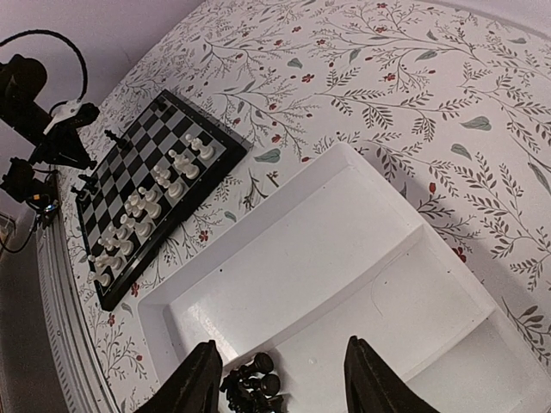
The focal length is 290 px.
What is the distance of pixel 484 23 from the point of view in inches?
10.72

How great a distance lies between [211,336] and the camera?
25.9 cm

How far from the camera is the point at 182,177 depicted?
0.351 metres

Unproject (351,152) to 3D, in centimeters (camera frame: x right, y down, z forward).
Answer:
(6.4, -4.4, 24.3)

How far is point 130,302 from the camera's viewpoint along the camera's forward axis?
326 mm

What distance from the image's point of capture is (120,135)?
0.534 m

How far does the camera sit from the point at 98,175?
0.472 metres

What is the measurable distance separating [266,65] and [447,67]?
10.11 inches

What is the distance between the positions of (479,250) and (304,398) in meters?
0.182

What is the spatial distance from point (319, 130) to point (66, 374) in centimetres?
51.4

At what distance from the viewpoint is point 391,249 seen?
200mm

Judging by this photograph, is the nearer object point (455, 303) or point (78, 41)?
point (455, 303)

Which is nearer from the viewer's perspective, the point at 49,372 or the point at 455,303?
the point at 455,303

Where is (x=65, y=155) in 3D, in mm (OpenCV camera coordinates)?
(-358, -83, 402)

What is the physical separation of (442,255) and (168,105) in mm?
454

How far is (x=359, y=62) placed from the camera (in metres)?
0.332

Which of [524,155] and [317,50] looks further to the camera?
[317,50]

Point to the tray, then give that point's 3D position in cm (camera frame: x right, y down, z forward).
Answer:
(343, 258), at (5.6, 4.5, 23.8)
